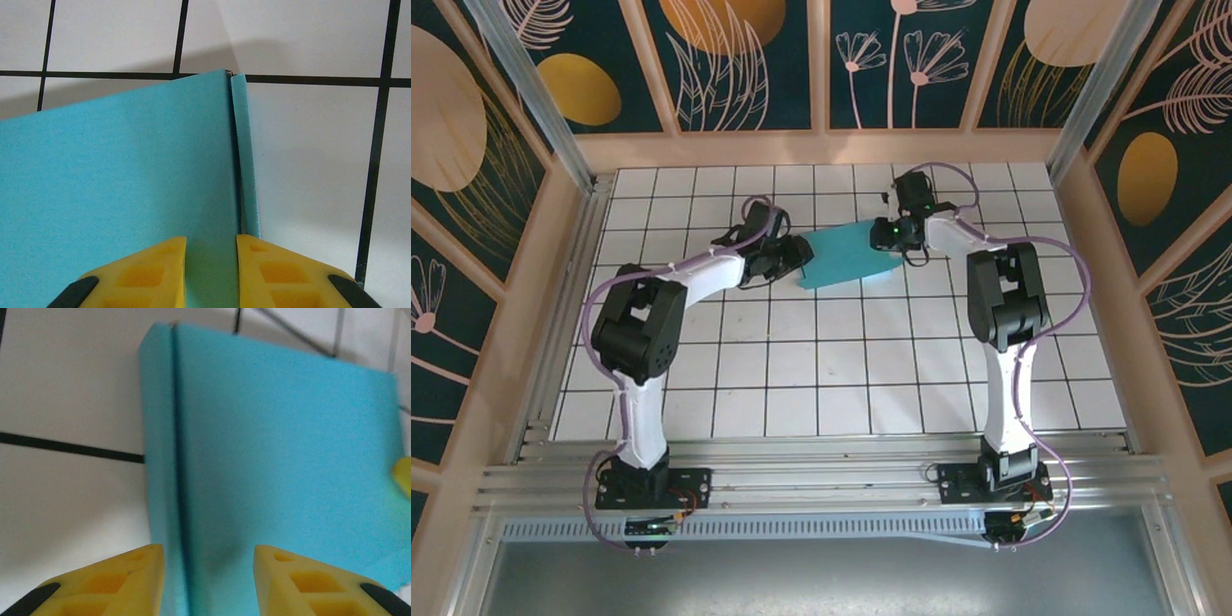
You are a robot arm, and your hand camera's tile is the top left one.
(1) In the gripper frame, what is the left/right and up/down move toward the box at <115, 186>? [centimeters] Count right and down as positive.
Solution: -4.2, -1.0
(2) Along the approach axis only, how far from the fingertips to the box at <115, 186>? [centimeters]
Solution: 2.7
